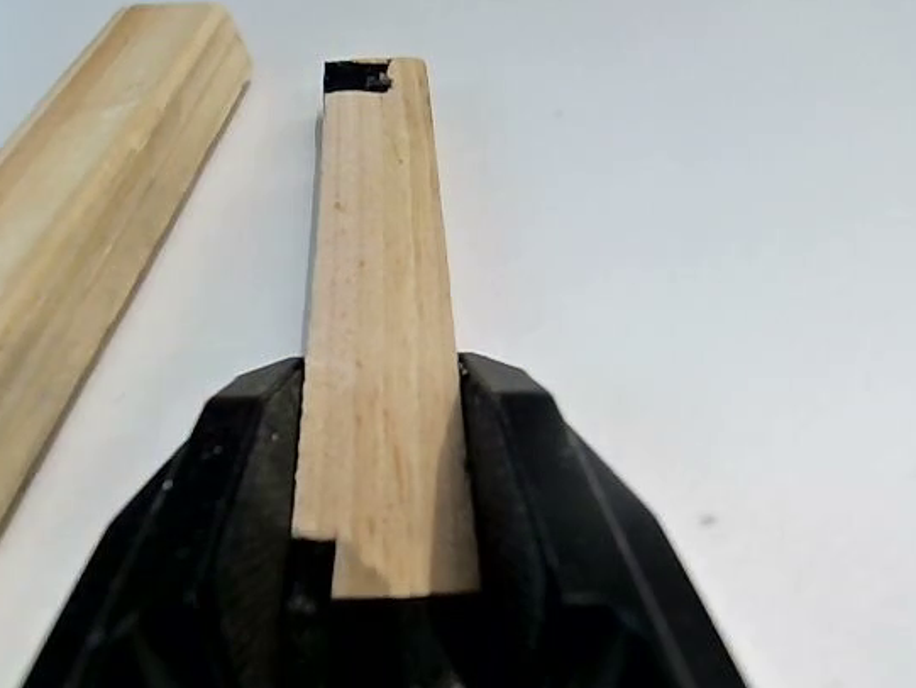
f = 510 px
Query: Report the depth value at the short crossbar at (378, 302).
Result: Looking through the camera, the short crossbar at (378, 302) is about 0.097 m away.
Query: To grasp the short crossbar at (378, 302), what opening width is needed?
Result: Measured across, the short crossbar at (378, 302) comes to 0.027 m.
